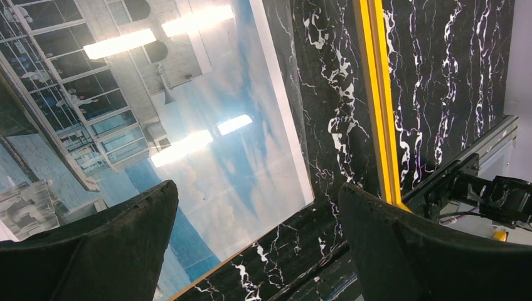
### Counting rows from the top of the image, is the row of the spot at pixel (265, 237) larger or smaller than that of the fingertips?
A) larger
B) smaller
A

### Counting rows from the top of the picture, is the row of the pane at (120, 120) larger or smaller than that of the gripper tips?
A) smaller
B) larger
A

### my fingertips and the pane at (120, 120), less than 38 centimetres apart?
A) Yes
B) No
A

